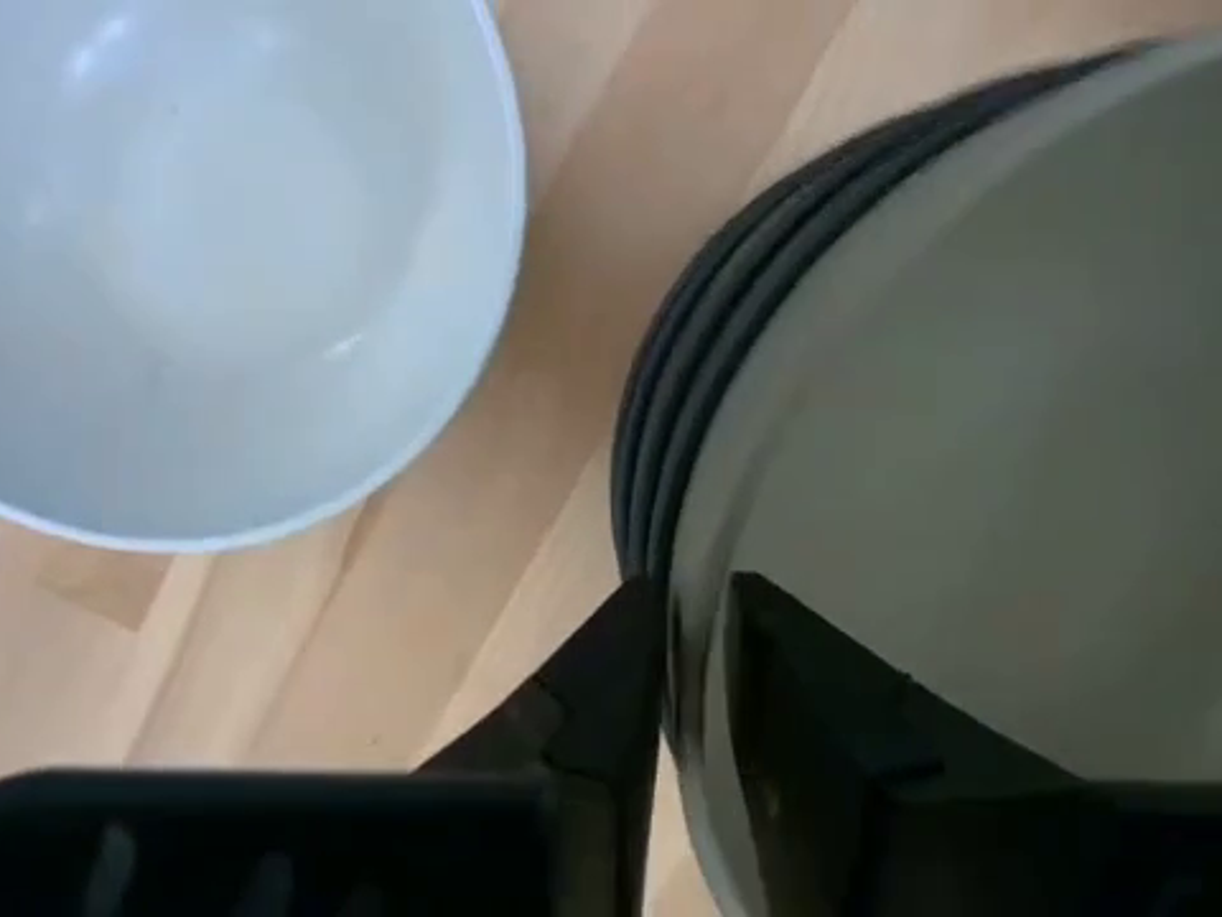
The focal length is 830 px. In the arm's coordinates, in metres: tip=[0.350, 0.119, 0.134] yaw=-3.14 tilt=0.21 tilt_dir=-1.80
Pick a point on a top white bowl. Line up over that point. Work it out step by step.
Top white bowl: at (161, 205)
Where the gripper would land: (630, 464)
Gap right in the image ≈ -0.125 m
Gap up in the image ≈ 0.073 m
Image right, in the arm's axes = (cos(yaw), sin(yaw)) = (cos(-3.14), sin(-3.14)) = (-1.000, -0.002)
Image up, in the arm's axes = (-sin(yaw), cos(yaw)) = (0.002, -1.000)
Move = gap right × image right + gap up × image up = -0.125 × (-1.000, -0.002) + 0.073 × (0.002, -1.000) = (0.125, -0.073) m
Target = tip + move = (0.350, 0.119) + (0.125, -0.073) = (0.475, 0.046) m
Distance to move = √(0.125² + (-0.073)²) = 0.145 m
Lined up to begin with (within 0.02 m)? 0.145 ≥ 0.02, so no
